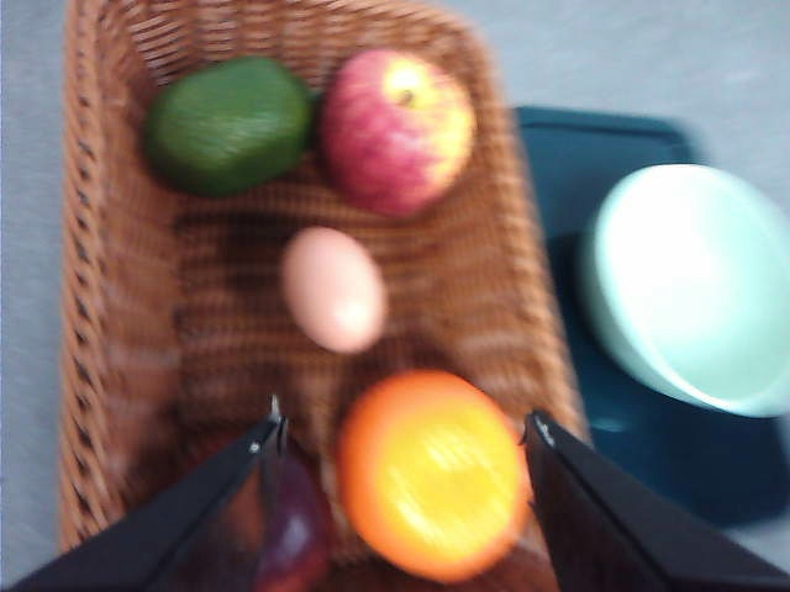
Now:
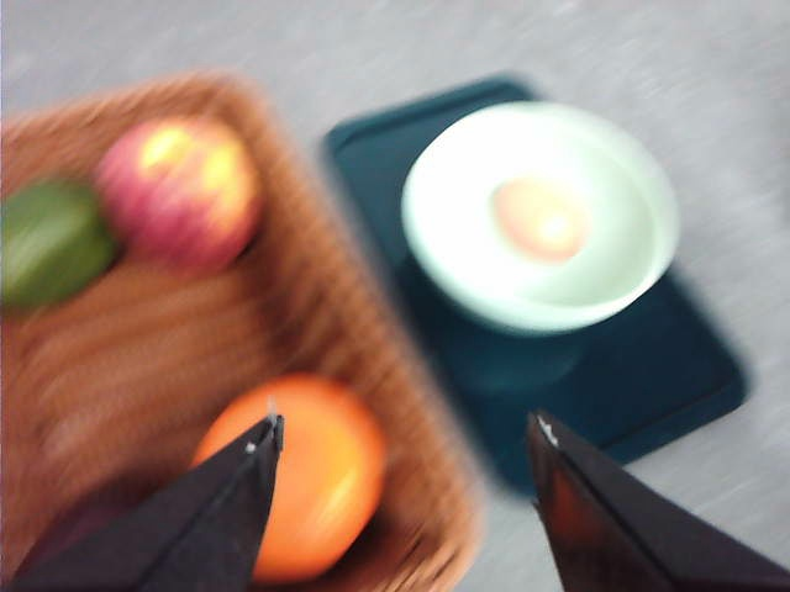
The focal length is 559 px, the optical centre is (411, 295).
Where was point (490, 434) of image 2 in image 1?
hidden
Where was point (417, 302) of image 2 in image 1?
hidden
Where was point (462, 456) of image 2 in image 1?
hidden
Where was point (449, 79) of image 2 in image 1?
[620, 104]
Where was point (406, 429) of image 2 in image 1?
hidden
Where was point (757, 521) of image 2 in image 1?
out of view
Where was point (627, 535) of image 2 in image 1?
on the gripper
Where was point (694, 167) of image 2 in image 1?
out of view
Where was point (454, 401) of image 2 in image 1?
hidden
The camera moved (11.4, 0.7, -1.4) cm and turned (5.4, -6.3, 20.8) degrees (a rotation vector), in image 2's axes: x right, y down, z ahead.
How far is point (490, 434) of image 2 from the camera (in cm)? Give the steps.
Same point in image 1: hidden, so can't triangulate
Estimated depth ≈ 29.9 cm
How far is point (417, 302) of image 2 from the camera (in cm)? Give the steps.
Same point in image 1: hidden, so can't triangulate
Estimated depth ≈ 33.2 cm
